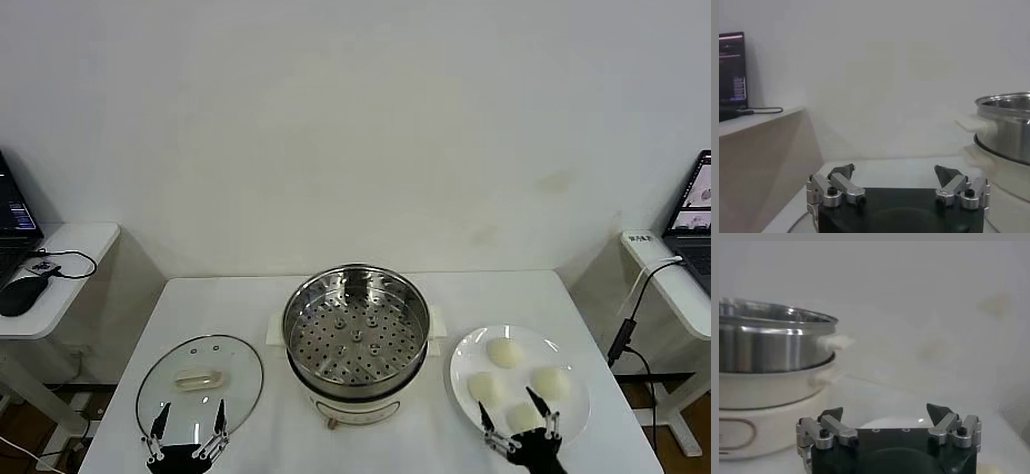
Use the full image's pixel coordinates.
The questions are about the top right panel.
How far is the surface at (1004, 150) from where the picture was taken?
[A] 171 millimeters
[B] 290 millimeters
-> B
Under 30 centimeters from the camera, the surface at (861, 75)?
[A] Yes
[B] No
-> B
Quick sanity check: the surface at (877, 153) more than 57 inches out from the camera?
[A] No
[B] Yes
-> A
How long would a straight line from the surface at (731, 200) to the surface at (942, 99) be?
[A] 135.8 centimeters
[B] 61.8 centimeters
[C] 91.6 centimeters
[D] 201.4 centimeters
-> C
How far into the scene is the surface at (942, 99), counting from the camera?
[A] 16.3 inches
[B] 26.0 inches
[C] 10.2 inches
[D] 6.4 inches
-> B
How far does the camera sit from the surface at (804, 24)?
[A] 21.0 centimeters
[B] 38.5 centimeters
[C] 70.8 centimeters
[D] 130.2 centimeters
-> C
